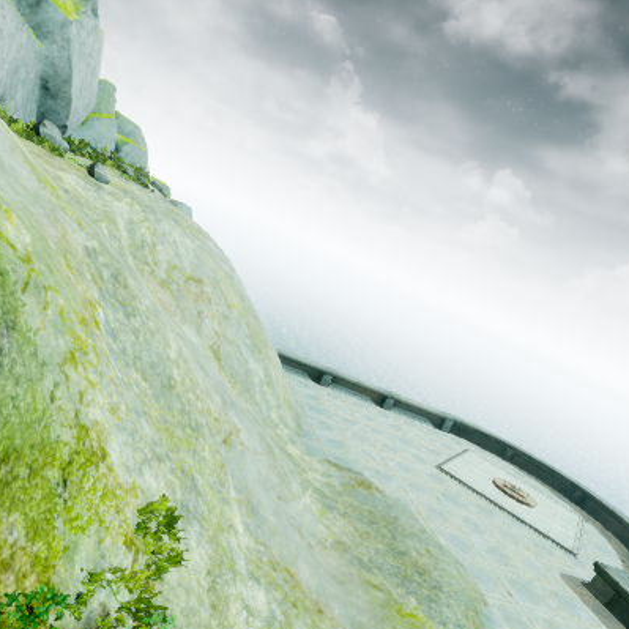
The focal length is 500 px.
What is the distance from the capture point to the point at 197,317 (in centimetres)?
1470

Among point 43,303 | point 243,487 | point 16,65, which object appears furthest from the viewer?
point 16,65

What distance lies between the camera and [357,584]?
977 cm

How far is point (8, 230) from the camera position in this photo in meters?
5.43

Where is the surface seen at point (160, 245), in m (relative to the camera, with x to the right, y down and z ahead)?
(-4.46, -1.92, 14.37)

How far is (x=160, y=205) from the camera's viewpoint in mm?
18842

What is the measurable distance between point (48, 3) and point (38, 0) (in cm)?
27

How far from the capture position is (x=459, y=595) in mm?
11381

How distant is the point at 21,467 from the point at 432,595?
9.35 m

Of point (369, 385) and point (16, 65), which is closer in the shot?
point (16, 65)

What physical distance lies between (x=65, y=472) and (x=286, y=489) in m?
6.77

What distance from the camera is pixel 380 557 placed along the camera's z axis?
11252mm

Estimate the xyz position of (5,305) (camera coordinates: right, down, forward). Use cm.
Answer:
(-317, -8, 495)

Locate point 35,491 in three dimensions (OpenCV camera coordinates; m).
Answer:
(-2.92, 1.85, 4.89)

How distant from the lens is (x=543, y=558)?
1688 cm

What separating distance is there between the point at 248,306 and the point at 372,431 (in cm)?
784

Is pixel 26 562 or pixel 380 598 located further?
pixel 380 598

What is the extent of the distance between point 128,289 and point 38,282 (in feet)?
10.4

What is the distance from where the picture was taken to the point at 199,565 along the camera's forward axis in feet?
22.0

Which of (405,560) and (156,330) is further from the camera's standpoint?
(405,560)

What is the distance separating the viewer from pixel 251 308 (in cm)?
2019

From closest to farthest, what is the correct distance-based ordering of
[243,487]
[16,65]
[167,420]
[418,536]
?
1. [167,420]
2. [243,487]
3. [418,536]
4. [16,65]

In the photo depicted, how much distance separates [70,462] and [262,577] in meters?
4.15
